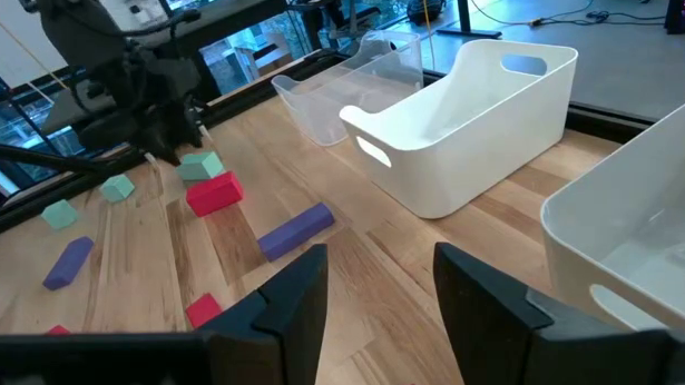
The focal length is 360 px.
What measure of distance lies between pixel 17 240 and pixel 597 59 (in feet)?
9.033

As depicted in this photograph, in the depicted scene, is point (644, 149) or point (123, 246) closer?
point (644, 149)

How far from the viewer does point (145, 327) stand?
32.8 cm

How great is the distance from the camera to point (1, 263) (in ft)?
1.728

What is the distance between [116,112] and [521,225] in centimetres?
46.7

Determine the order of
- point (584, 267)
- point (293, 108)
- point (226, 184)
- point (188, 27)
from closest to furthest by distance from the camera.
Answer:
point (584, 267)
point (226, 184)
point (293, 108)
point (188, 27)

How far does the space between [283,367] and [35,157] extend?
0.743m

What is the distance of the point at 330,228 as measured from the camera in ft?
1.173

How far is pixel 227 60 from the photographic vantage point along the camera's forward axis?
137.38 inches

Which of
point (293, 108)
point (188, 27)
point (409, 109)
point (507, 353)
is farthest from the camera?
point (188, 27)

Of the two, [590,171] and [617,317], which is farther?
[590,171]

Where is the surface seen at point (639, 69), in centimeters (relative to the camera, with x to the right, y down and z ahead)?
(163.2, -67.5, 192.2)

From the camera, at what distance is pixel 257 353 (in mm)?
50

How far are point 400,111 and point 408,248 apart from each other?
16.9 centimetres

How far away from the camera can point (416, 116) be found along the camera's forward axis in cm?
41.5

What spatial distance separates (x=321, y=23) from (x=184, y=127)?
2810 millimetres

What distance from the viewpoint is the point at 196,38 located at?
994 millimetres

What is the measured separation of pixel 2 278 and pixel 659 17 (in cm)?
340.4

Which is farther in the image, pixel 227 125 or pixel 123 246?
pixel 227 125

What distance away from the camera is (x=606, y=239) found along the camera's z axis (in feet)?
0.755

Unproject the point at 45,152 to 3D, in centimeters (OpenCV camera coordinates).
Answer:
(-50.5, -6.7, 61.8)

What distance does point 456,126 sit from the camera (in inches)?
16.91

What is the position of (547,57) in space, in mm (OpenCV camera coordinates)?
(194, -128, 334)
